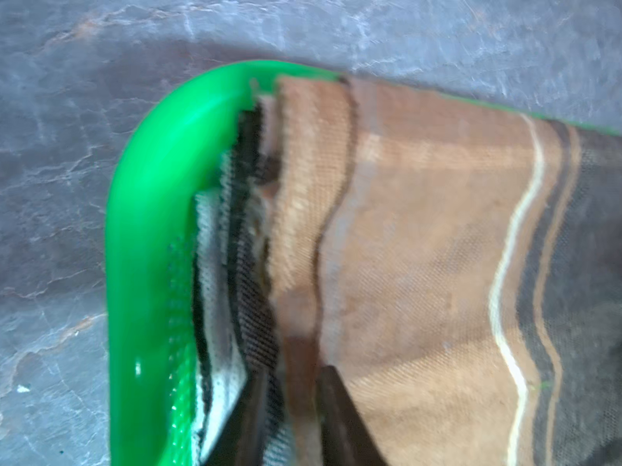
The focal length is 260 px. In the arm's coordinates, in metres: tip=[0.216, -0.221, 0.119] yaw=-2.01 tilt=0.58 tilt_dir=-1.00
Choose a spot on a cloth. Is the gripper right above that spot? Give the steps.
Cloth: at (460, 259)
Spot straight below the gripper: (291, 374)
Error right in the image ~ 0.089 m
Error up in the image ~ 0.037 m
Image right, in the arm's axes = (cos(yaw), sin(yaw)) = (cos(-2.01), sin(-2.01)) = (-0.425, -0.905)
Image up, in the arm's axes = (-sin(yaw), cos(yaw)) = (0.905, -0.425)
Move = error right * image right + error up * image up = 0.089 * (-0.425, -0.905) + 0.037 * (0.905, -0.425) = (-0.004, -0.096) m
Goal = tip + move = (0.216, -0.221) + (-0.004, -0.096) = (0.212, -0.317) m
Length of the move = sqrt((-0.004)**2 + (-0.096)**2) = 0.096 m
Lined up (within 0.02 m)? 0.096 >= 0.02, so no
